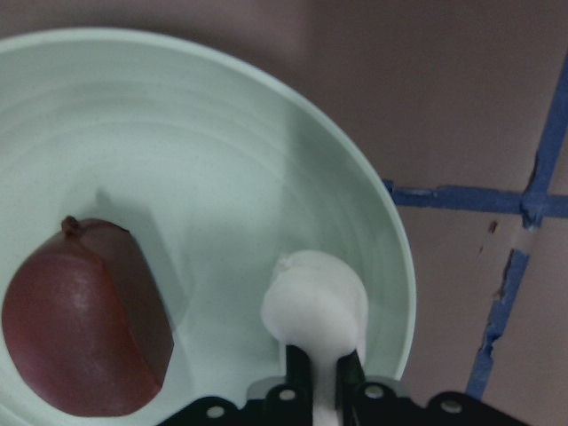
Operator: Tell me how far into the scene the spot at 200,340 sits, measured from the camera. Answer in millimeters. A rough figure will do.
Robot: The depth is 174 mm.
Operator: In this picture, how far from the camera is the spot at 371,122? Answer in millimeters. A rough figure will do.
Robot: It's roughly 153 mm from the lens.
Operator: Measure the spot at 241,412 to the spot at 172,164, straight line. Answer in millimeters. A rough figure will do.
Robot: I'd say 84 mm.
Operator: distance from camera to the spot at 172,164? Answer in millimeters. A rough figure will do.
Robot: That's 147 mm.
